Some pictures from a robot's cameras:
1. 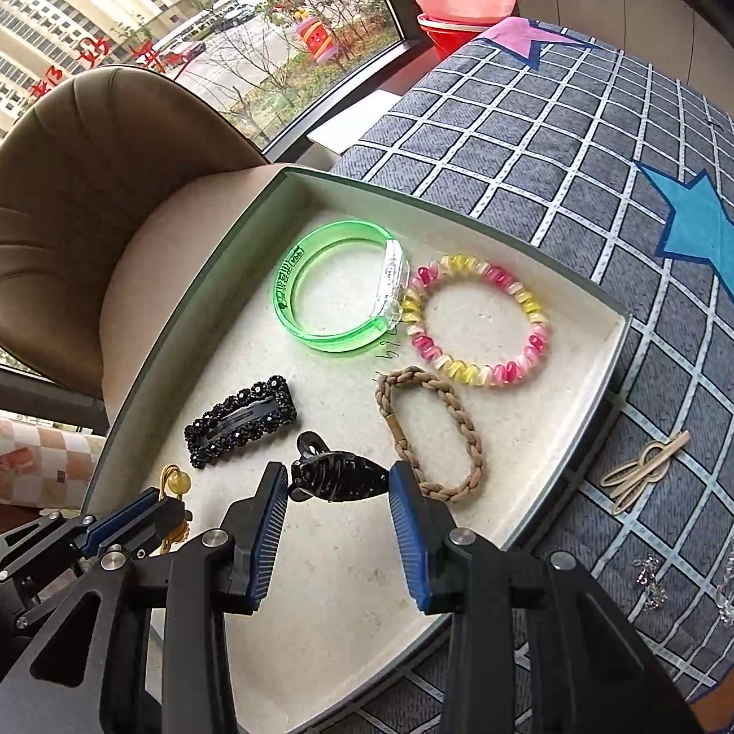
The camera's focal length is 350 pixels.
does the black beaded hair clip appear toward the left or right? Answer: left
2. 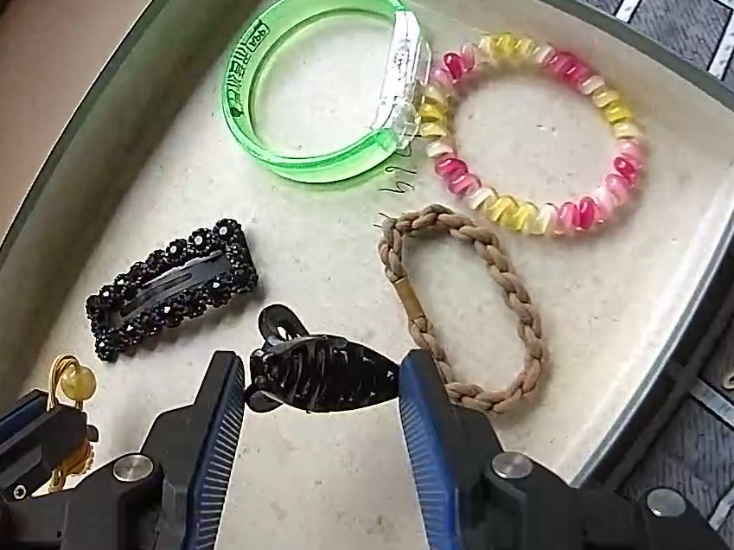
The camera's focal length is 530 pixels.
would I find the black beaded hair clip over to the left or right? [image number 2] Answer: left
